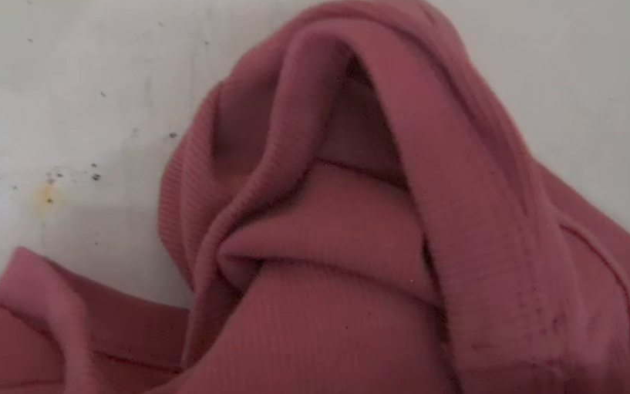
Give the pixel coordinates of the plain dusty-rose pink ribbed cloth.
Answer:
[311, 378]
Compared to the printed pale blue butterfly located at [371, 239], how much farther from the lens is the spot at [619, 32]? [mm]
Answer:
Printed pale blue butterfly not found.
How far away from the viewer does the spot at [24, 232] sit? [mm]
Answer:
147 mm.
